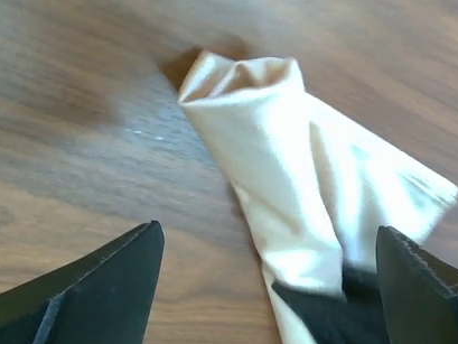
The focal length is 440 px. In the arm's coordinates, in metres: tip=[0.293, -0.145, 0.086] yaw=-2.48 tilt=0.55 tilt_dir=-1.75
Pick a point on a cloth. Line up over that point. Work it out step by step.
Cloth: at (243, 118)
Going straight down, the gripper lands at: (218, 163)
Error right in the picture ~ 0.006 m
Error up in the picture ~ 0.027 m
Picture right, in the arm's axes = (cos(yaw), sin(yaw)) = (cos(-2.48), sin(-2.48)) = (-0.789, -0.614)
Picture up, in the arm's axes = (-sin(yaw), cos(yaw)) = (0.614, -0.789)
Move = error right * picture right + error up * picture up = 0.006 * (-0.789, -0.614) + 0.027 * (0.614, -0.789) = (0.012, -0.025) m
New position = tip + move = (0.293, -0.145) + (0.012, -0.025) = (0.305, -0.170) m
Distance to move = sqrt(0.012**2 + (-0.025)**2) = 0.028 m
Already lined up (within 0.02 m)? 0.028 >= 0.02, so no
